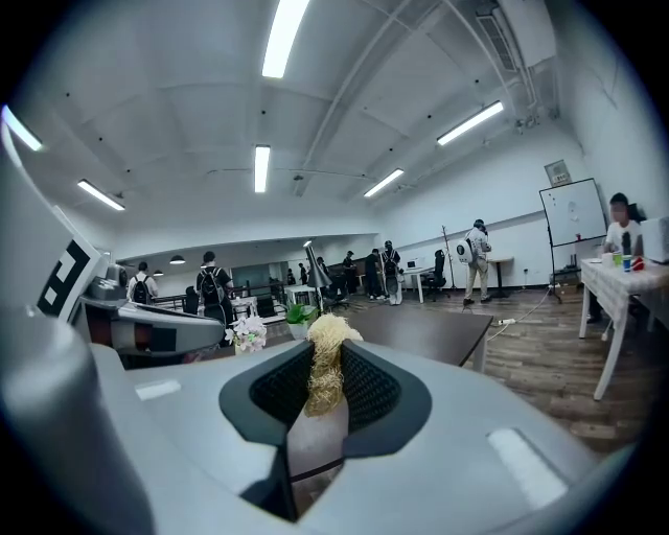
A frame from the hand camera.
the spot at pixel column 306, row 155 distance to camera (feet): 9.5
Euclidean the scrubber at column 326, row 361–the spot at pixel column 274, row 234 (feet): 13.8
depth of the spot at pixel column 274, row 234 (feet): 12.9
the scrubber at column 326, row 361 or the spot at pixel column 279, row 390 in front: spot at pixel column 279, row 390
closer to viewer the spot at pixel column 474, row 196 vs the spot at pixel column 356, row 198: spot at pixel column 474, row 196
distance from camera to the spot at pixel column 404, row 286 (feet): 14.8
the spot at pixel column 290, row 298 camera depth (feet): 13.4
